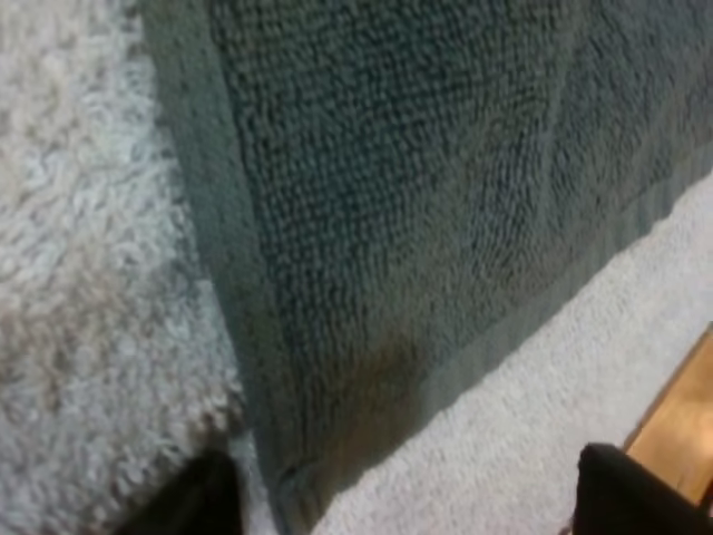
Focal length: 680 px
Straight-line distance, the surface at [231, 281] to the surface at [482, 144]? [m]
My estimate is 0.057 m.
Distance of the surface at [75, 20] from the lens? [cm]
Depth: 7.1 cm.
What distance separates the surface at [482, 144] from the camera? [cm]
Maybe 12.7 cm.
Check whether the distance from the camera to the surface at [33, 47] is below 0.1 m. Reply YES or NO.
YES
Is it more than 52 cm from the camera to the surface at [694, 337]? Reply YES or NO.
NO
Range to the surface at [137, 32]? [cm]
I'd estimate 7.7 cm.
